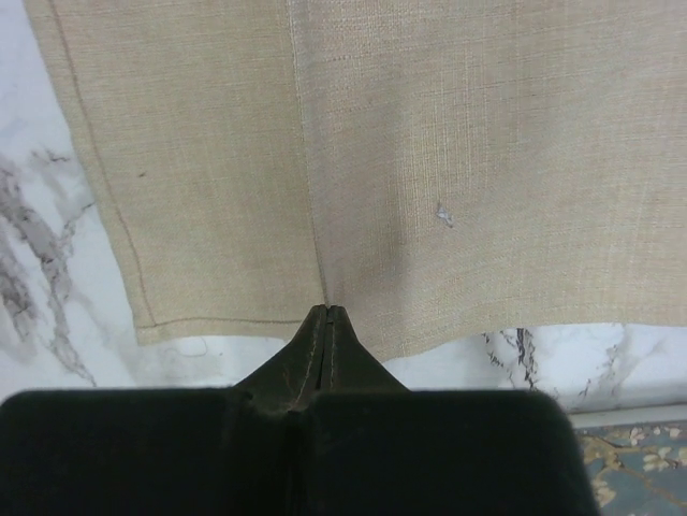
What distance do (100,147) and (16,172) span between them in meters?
0.04

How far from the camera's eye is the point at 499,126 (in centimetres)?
16.4

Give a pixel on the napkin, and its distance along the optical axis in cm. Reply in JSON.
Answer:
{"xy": [376, 161], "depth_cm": 17.2}

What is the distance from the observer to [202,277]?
19.4 cm

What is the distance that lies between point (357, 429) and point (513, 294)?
0.18 metres

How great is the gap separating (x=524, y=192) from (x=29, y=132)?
0.20 m

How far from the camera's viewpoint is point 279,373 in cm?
8.7

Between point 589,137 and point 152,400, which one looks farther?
point 589,137

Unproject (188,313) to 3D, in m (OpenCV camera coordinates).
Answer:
(-0.076, 0.026, 0.203)

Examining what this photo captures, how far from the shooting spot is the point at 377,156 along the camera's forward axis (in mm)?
171

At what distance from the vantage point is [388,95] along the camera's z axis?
16.1 centimetres

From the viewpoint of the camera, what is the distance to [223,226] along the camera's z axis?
0.599ft

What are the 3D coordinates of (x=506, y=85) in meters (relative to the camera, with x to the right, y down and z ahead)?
(0.060, -0.066, 0.158)

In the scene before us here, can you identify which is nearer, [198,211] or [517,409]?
[517,409]

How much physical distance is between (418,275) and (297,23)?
0.11m

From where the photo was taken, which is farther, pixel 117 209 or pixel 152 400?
pixel 117 209

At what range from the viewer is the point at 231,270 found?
7.58 inches

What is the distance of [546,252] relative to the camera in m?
0.19
